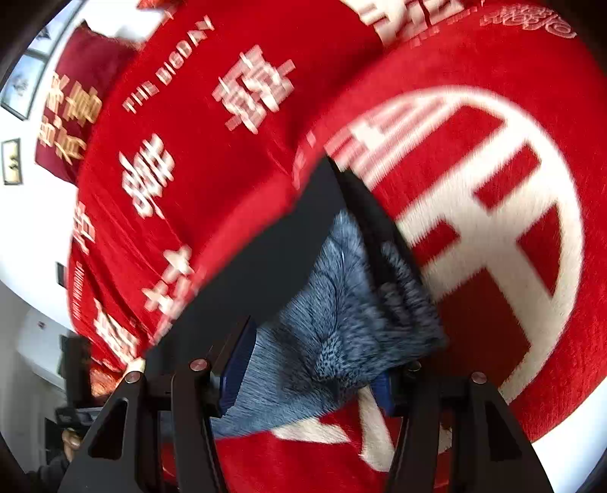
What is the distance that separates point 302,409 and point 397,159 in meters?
0.171

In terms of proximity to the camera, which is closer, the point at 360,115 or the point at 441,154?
the point at 441,154

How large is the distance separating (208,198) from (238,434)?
1.508 ft

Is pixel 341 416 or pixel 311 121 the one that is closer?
pixel 341 416

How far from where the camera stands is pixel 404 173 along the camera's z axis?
0.435 ft

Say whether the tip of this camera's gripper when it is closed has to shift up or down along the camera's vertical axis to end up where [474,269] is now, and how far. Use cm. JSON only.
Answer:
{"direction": "up", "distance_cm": 3.1}

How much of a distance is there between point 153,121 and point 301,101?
0.358m

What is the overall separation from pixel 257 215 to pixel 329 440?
32.7 cm

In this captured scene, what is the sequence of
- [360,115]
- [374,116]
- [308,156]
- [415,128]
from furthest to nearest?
1. [308,156]
2. [360,115]
3. [374,116]
4. [415,128]

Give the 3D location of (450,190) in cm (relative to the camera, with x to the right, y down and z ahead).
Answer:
(7.6, -3.5, 10.3)

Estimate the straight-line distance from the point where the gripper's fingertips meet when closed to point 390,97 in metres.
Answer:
0.229

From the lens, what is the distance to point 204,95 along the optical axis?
38.2 cm

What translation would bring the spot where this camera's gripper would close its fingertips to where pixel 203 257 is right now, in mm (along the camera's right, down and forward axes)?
(-233, -38, 370)

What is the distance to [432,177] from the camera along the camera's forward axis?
0.114 m

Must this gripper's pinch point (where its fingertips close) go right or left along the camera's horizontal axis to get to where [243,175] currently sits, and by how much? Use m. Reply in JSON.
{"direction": "left", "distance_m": 0.131}

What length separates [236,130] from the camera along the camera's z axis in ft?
1.381

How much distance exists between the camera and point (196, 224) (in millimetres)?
505

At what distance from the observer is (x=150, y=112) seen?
1.284 feet

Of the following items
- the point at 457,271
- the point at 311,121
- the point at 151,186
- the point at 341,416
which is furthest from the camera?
the point at 151,186

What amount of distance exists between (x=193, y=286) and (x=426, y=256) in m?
0.459

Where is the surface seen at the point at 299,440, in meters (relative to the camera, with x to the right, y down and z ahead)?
(-0.004, 0.118, 0.119)

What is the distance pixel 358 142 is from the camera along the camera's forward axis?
0.196 metres

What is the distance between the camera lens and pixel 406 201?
0.409ft

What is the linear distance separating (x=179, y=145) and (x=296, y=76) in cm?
29.2

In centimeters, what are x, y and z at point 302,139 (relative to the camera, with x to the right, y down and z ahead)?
(-0.5, -23.1, 41.6)

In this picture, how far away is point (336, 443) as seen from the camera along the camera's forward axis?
0.337ft

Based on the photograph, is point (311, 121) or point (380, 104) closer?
point (380, 104)
